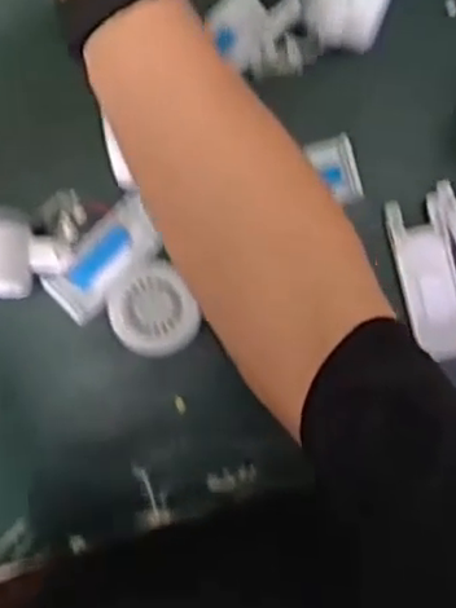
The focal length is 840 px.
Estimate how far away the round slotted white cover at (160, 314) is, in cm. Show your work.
Endpoints: (129, 273), (179, 351)
Real size: about 5.8 cm
Size in pixels = sqrt((179 - 129)^2 + (351 - 273)^2) = 93 px
Depth = focal length * real size / size in pixels = 840 * 5.8 / 93 = 52.4 cm
